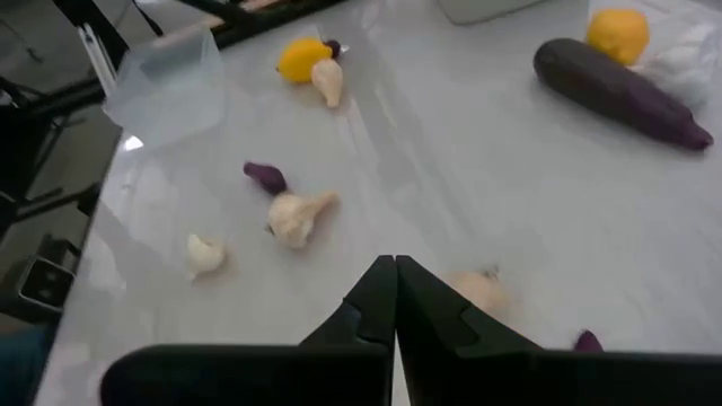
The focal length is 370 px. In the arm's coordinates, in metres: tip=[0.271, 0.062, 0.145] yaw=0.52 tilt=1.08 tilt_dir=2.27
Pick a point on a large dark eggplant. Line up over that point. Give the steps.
Large dark eggplant: at (615, 90)
Spot straight below the gripper: (459, 384)
Offset right in the picture ≈ 0.162 m
Offset up in the picture ≈ 0.205 m
Picture right, in the arm's axes = (cos(yaw), sin(yaw)) = (cos(0.52), sin(0.52)) = (0.868, 0.497)
Picture up, in the arm's axes = (-sin(yaw), cos(yaw)) = (-0.497, 0.868)
Move = offset right · picture right + offset up · picture up = 0.162 · (0.868, 0.497) + 0.205 · (-0.497, 0.868) = (0.039, 0.258) m
Goal = tip + move = (0.271, 0.062) + (0.039, 0.258) = (0.310, 0.320) m
Length of the move = √(0.039² + 0.258²) = 0.261 m
Already lined up (within 0.02 m)? 0.261 ≥ 0.02, so no
